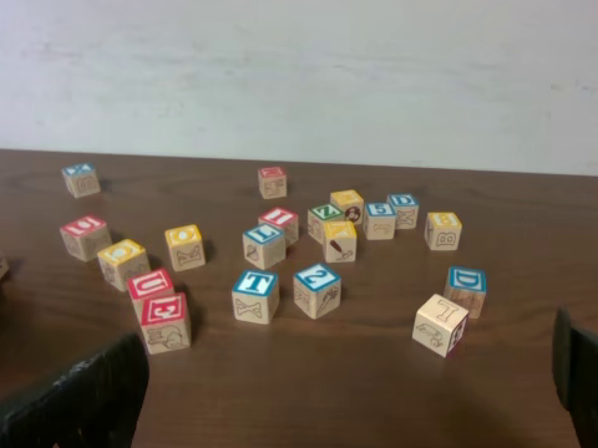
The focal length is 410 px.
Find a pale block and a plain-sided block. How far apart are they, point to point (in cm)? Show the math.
Pale block: at (256, 291), depth ≈ 31.8 cm
Plain-sided block: at (86, 234), depth ≈ 37.7 cm
Offset across the image ≈ 17.9 cm
Depth offset = 37.7 − 31.8 = 5.9 cm
Straight-line distance = √(offset across the image² + depth offset²) = √(17.9² + 5.9²) = 18.8 cm
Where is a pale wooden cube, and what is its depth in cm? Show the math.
Location: (441, 317)
Edges: (427, 346), (451, 301)
Size in pixels = √((451 − 427)² + (346 − 301)²) = 51 px
True size ≈ 4.0 cm
Depth = focal length × true size / size in pixels = 410 × 4.0 / 51 = 32.2 cm
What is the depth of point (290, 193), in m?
0.531
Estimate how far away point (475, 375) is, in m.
0.297
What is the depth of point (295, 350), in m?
0.310
